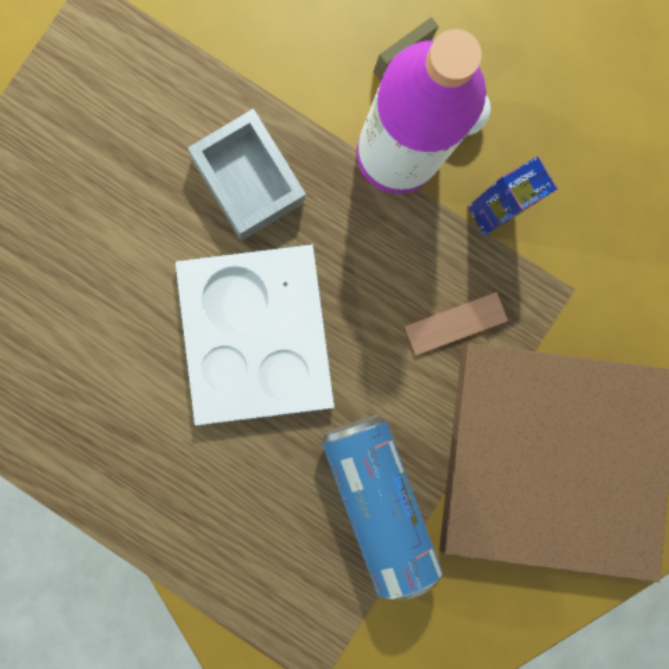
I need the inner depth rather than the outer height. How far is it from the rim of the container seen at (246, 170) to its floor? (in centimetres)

2.5

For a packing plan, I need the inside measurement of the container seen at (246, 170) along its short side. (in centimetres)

4.5

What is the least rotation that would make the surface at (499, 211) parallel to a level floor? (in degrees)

90

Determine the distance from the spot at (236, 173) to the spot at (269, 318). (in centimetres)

12.4

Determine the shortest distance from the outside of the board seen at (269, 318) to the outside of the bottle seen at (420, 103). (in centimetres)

7.4

